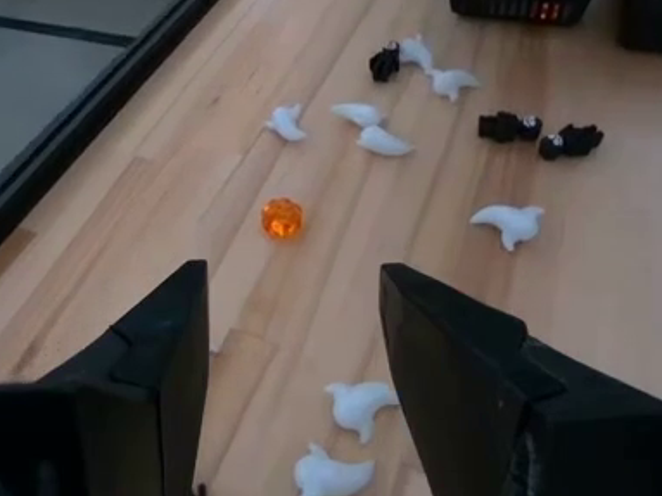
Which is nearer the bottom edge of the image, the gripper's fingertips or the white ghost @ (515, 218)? the gripper's fingertips
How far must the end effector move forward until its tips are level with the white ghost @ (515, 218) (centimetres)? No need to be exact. 17
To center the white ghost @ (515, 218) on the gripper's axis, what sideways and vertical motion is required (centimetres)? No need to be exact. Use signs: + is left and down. (-12, 5)
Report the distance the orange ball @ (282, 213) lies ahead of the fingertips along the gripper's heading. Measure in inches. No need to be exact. 7
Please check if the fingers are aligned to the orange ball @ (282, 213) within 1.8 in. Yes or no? no
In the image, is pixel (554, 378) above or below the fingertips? below
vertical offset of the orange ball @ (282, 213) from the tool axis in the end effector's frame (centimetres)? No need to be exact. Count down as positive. 6
